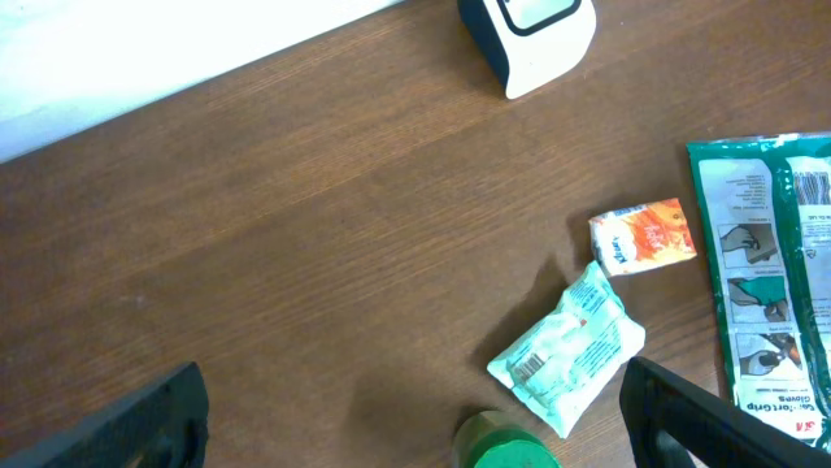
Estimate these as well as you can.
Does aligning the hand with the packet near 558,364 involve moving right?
yes

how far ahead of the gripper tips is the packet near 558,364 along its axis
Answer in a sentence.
Looking down the gripper's axis, the fingertips are behind the packet near 558,364 by 189 mm.

